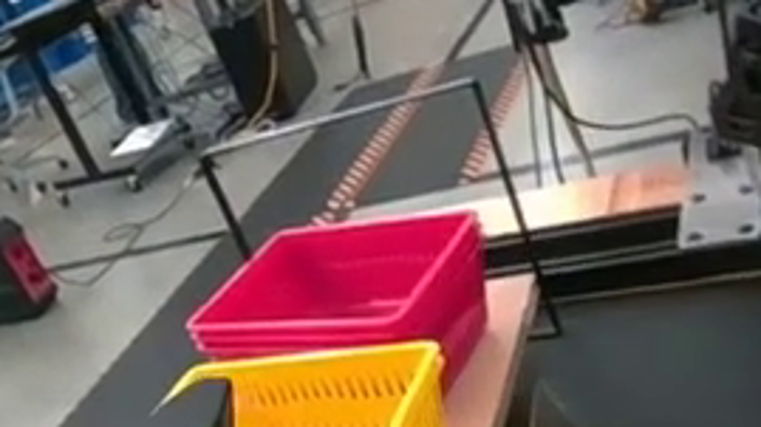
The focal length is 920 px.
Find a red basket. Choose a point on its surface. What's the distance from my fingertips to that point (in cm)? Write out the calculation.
Where the fingertips would meet: pixel (387, 418), depth ≈ 11.0 cm
Red basket: pixel (346, 287), depth ≈ 59.6 cm
Ahead = object depth − fingertip depth = 59.6 − 11.0 = 48.6 cm
Right of the fingertips ≈ 1.9 cm
Down from the fingertips ≈ 0.0 cm
Total distance = √(ahead² + right² + down²) = √(48.6² + 1.9² + 0.0²) = 48.6 cm
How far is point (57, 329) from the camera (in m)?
3.461
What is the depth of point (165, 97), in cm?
507.5
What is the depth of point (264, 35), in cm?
460.1
